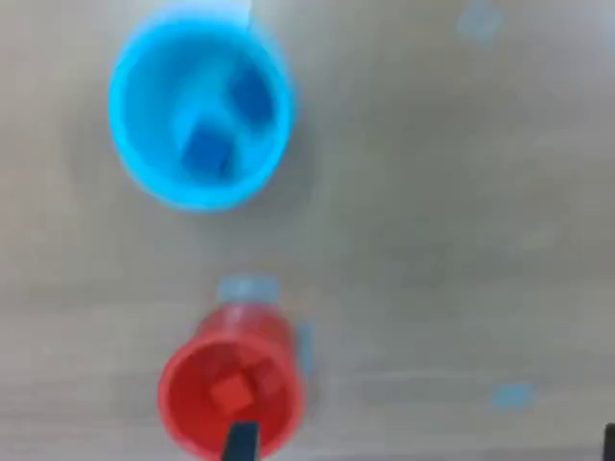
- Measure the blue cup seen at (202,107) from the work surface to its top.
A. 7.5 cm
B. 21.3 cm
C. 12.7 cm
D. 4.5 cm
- A
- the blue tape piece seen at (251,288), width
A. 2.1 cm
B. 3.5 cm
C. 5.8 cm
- A
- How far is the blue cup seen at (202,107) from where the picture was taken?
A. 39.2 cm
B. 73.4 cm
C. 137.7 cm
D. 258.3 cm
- A
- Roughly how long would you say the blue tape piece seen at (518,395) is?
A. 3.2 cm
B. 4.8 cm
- A
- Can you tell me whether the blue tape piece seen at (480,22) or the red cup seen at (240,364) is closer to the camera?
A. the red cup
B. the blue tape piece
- B
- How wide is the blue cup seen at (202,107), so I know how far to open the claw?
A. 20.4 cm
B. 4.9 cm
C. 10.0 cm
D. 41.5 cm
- C
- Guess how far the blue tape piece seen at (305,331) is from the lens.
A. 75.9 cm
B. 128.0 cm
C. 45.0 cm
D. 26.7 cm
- C
